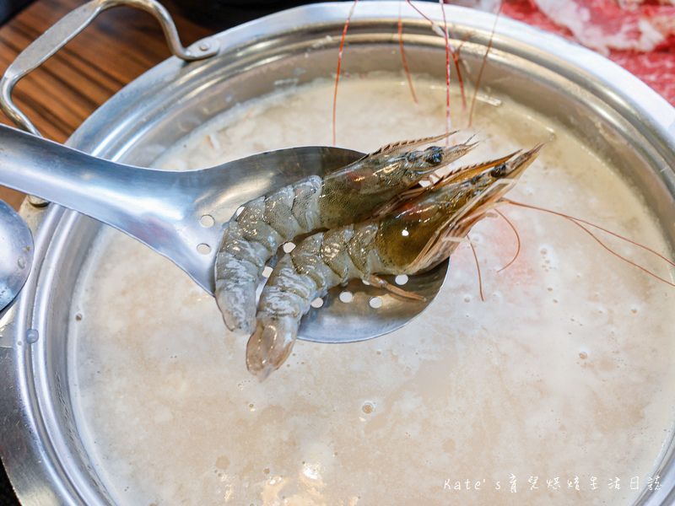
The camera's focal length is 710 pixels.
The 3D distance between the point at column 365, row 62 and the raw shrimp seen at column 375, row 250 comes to 0.122 m.
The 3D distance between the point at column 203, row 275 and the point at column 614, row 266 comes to 0.164 m.
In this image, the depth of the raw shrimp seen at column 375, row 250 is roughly 0.259 m.
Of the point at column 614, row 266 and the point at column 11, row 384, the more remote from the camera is the point at column 614, row 266.
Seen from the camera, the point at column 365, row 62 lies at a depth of 0.341 m.
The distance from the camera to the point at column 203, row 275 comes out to 0.260 m.
